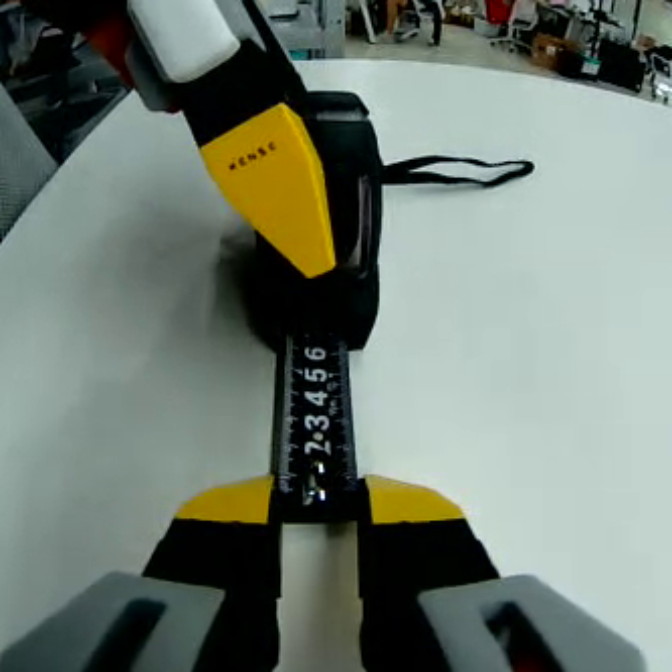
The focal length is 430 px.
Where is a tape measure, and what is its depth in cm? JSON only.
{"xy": [313, 459], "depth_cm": 11.7}
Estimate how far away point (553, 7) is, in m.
3.392
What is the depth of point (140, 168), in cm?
29.1
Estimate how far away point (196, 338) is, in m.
0.175
